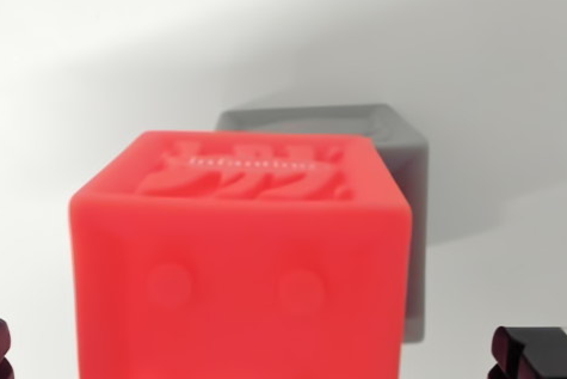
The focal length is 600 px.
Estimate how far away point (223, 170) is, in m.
0.115
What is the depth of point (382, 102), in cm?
19.5
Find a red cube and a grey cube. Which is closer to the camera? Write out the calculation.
Red cube: pixel (241, 256), depth ~ 9.7 cm
Grey cube: pixel (402, 147), depth ~ 14.4 cm
Comparison: 9.7 < 14.4
Closer to the camera: red cube
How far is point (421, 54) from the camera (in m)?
0.190
